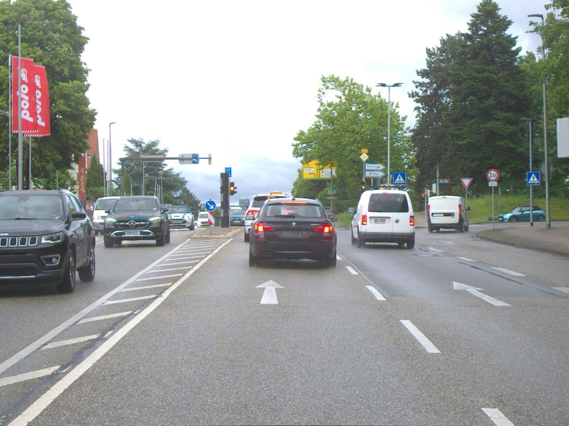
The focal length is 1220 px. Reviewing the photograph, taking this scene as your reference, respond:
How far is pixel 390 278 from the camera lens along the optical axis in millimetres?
23064

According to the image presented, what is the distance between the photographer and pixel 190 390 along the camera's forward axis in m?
9.54

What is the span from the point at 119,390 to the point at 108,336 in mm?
3568

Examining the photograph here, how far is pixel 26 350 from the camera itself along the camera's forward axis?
39.6ft

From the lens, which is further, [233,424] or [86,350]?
[86,350]

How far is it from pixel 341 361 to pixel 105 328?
3758 mm

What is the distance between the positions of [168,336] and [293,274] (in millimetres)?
10891

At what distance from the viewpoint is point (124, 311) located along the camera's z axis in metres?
15.9

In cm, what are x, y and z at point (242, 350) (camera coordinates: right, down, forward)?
(-42, 137, 1222)

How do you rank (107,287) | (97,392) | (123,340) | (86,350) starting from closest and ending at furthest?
1. (97,392)
2. (86,350)
3. (123,340)
4. (107,287)

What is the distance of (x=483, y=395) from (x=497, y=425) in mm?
1229

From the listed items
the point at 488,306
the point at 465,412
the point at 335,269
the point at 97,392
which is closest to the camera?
the point at 465,412

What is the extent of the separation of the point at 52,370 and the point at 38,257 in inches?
333

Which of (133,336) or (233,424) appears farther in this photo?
(133,336)

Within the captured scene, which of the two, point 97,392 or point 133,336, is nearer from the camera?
point 97,392

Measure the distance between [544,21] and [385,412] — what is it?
1733 inches

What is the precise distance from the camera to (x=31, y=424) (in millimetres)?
8069

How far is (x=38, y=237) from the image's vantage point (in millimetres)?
18956

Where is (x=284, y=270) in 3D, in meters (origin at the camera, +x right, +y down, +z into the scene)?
(0.01, 1.18, 25.04)

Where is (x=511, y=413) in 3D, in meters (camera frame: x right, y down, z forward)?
(1.60, 1.41, 8.60)

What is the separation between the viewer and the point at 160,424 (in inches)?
320

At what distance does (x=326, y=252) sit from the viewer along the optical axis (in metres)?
24.4

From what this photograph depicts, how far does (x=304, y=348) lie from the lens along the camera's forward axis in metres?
12.1
